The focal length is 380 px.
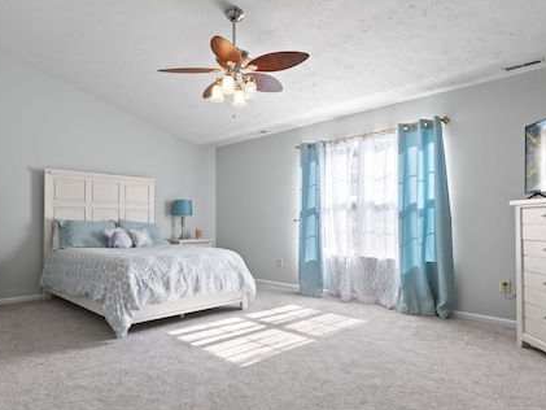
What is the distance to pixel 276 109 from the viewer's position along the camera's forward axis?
4.85 meters

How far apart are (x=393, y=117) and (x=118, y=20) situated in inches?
123

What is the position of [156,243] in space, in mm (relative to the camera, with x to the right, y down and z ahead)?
(-1566, 513, 4876)

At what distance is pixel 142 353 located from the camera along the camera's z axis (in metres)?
2.66

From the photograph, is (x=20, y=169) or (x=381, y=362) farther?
(x=20, y=169)

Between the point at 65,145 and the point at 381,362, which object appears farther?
the point at 65,145

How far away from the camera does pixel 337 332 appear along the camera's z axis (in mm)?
3354

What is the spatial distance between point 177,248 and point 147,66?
2.07m

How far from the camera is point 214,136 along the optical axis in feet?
19.7

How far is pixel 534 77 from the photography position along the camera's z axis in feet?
12.2

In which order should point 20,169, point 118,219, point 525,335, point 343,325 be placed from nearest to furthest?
point 525,335 → point 343,325 → point 20,169 → point 118,219

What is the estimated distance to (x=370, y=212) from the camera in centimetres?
468

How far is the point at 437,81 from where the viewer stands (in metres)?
3.98

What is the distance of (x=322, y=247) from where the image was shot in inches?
197

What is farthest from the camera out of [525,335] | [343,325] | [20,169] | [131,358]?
[20,169]

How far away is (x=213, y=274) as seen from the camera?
147 inches

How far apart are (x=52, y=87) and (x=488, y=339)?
5482mm

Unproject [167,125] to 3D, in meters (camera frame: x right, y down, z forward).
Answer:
(-1.62, -1.21, 5.70)

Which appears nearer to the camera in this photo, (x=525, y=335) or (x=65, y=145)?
(x=525, y=335)

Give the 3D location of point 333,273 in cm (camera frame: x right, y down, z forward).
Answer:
(76, 88, 493)

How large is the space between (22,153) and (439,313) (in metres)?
5.06

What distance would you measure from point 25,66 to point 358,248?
4.68m

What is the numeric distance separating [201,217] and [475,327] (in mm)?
4246
